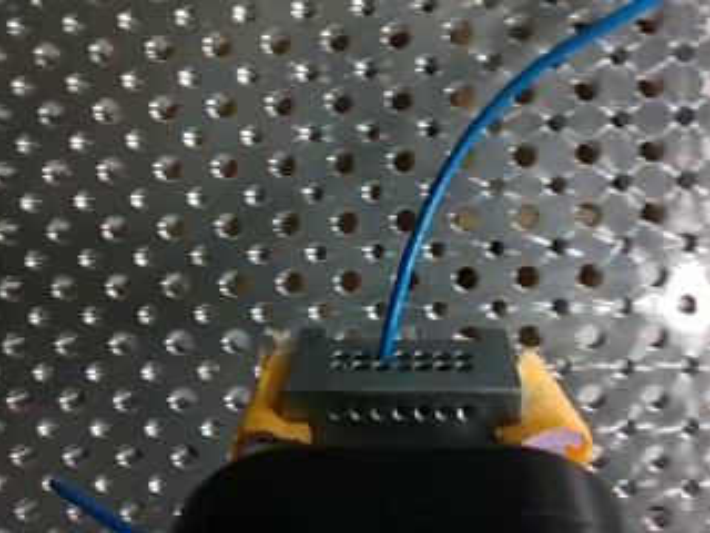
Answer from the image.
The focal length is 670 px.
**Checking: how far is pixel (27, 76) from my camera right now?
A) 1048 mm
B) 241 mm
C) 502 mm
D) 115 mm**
B

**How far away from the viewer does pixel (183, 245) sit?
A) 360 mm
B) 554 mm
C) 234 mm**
C

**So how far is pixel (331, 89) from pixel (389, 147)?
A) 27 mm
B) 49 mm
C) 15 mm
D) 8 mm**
A

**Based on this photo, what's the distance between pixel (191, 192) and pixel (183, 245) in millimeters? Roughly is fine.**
19 mm

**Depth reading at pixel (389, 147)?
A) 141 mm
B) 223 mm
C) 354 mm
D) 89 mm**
B

